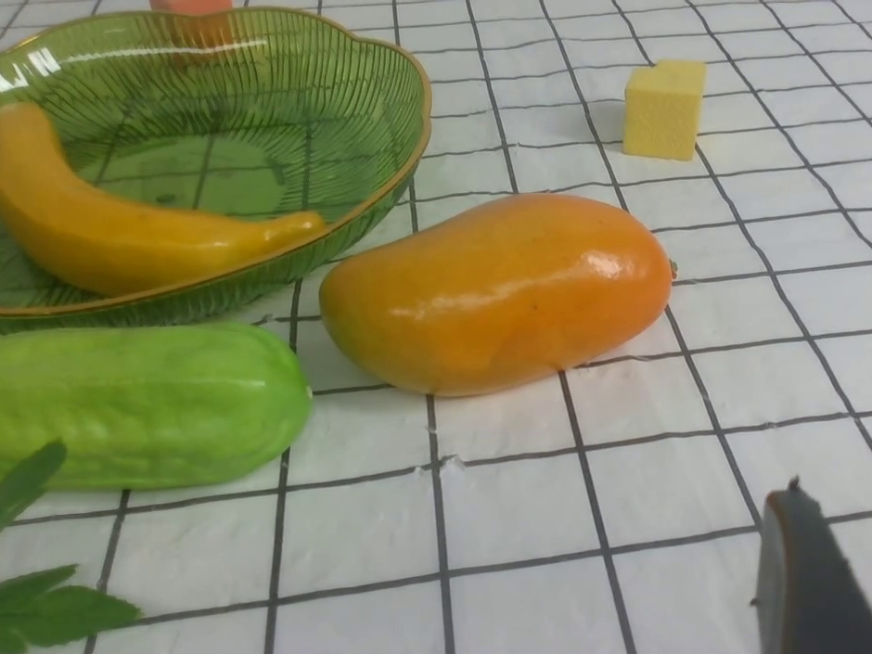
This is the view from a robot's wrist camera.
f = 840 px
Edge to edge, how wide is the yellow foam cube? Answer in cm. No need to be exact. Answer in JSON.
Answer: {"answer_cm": 4}
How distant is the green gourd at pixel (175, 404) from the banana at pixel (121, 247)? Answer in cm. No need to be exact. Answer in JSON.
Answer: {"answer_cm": 11}
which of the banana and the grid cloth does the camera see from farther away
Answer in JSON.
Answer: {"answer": "banana"}
